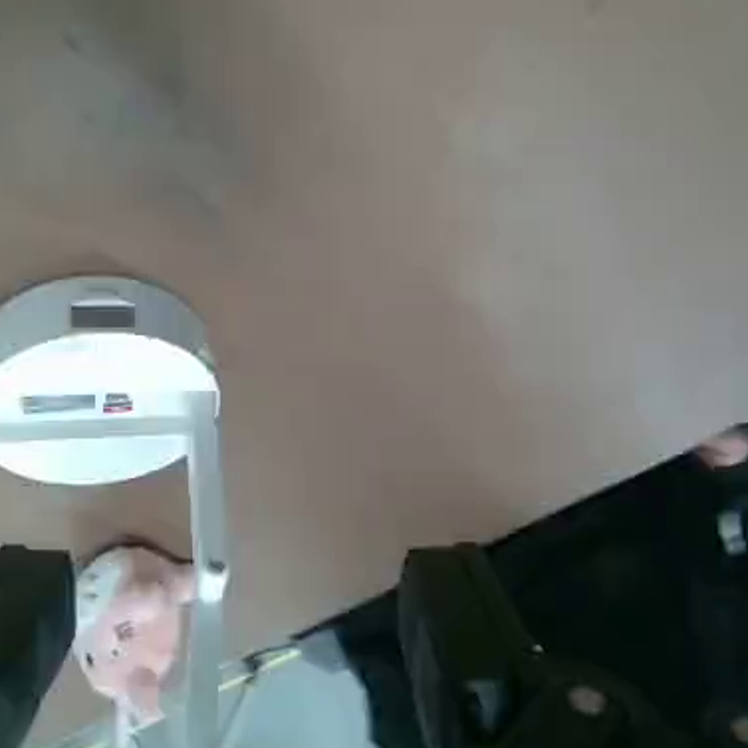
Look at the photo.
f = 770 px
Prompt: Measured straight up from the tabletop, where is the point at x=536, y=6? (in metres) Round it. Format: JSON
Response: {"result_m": 0.00}

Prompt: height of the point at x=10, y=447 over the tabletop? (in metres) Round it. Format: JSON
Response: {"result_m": 0.04}

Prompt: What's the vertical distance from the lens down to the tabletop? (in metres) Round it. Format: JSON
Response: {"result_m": 0.27}

